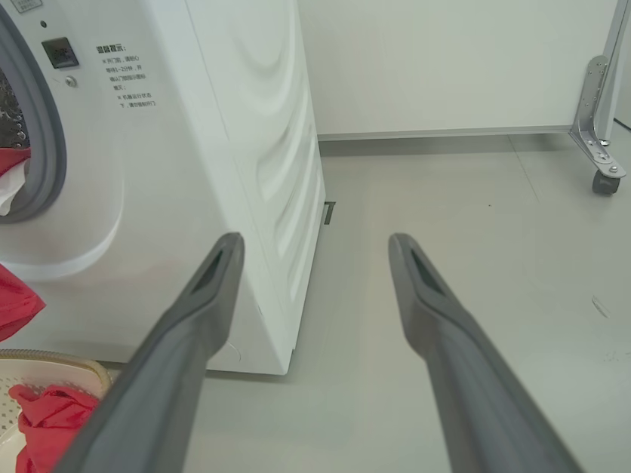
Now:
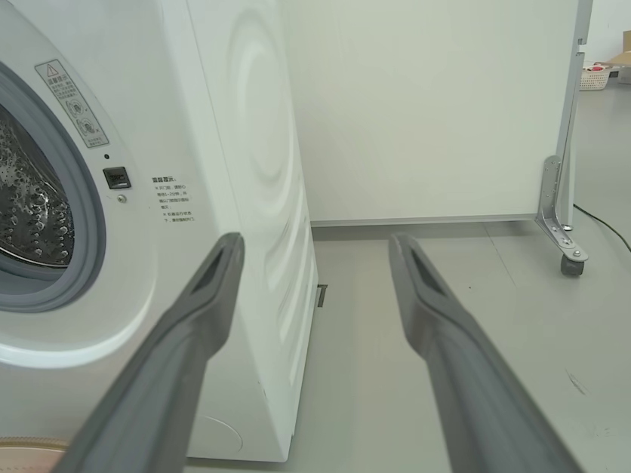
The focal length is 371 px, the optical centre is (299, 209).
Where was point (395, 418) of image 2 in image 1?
[400, 335]
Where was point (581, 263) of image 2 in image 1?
[617, 180]
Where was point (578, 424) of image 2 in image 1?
[597, 347]
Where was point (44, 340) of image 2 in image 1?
[24, 253]
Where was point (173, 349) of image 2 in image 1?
on the gripper
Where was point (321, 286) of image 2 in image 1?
[329, 203]
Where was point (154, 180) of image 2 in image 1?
[99, 50]
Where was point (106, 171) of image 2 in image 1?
[46, 45]
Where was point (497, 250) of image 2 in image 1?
[523, 166]
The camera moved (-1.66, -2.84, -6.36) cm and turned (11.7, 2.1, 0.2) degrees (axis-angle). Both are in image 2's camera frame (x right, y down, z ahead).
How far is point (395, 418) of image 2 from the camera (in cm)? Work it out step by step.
In image 1: (400, 335)
Lens distortion: small
Corrected for the turn = (400, 335) rotated by (-11.7, -2.1, -0.2) degrees = (395, 425)
Parallax in y = 425 - 418 = 7 px, too small to triangulate
Depth by eye: about 56.9 cm
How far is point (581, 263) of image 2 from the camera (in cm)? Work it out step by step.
In image 1: (617, 180)
Lens distortion: too large to triangulate
Depth by eye: about 77.2 cm
